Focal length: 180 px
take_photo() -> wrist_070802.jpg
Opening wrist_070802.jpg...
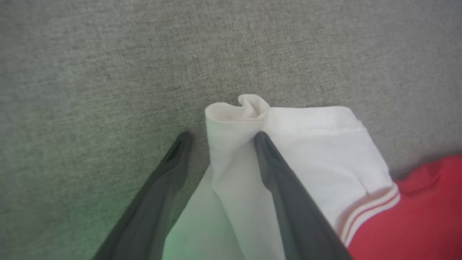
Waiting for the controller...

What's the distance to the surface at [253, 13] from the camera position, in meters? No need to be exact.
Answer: 0.09 m
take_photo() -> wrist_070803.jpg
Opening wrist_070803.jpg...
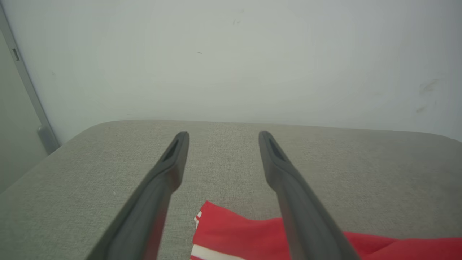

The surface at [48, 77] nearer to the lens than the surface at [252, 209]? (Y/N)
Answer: N
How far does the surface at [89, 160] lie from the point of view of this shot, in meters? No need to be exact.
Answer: 0.33 m
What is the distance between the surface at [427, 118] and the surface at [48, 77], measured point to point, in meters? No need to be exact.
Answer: 1.45 m
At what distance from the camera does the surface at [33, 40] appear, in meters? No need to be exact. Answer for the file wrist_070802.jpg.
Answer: 0.07 m
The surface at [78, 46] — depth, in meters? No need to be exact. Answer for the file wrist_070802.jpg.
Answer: 0.08 m
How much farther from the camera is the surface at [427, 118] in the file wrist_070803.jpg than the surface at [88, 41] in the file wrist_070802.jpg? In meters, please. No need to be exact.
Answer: 0.60 m
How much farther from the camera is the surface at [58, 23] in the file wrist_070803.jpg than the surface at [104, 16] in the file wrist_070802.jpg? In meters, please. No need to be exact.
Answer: 0.44 m
